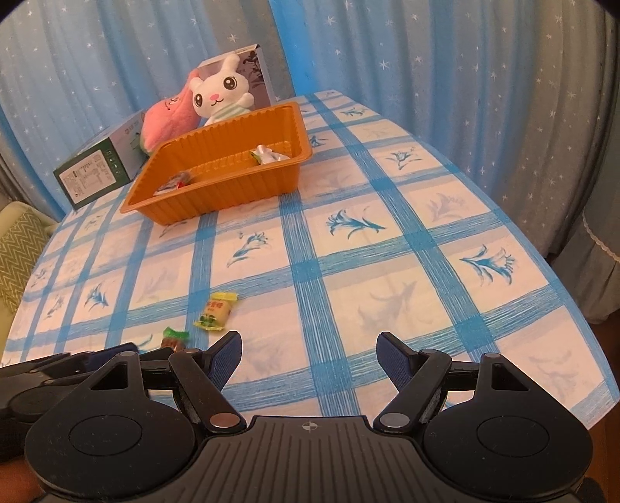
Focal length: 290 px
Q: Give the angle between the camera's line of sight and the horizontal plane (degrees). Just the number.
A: 45
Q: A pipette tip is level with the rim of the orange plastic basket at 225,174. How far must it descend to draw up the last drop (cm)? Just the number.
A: 6.4
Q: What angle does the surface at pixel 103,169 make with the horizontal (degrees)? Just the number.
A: 87
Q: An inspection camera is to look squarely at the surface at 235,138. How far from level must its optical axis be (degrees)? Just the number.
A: 10
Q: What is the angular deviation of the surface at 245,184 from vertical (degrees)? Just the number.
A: 22
